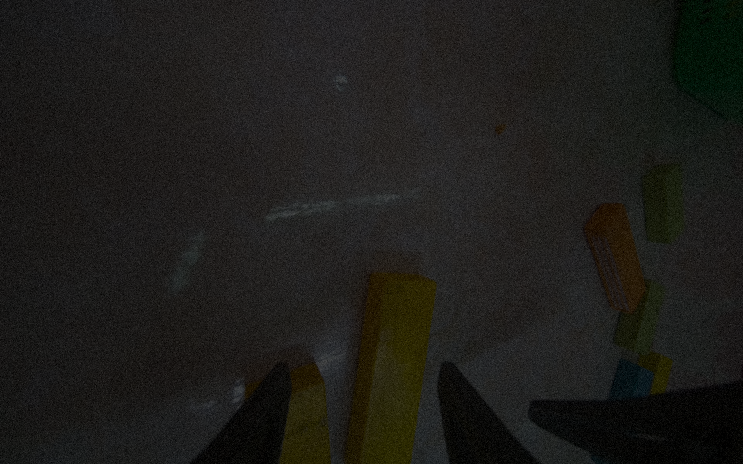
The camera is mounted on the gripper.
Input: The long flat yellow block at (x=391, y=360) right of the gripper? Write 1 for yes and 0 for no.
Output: 1
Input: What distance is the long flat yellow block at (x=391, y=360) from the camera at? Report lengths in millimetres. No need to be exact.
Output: 116 millimeters
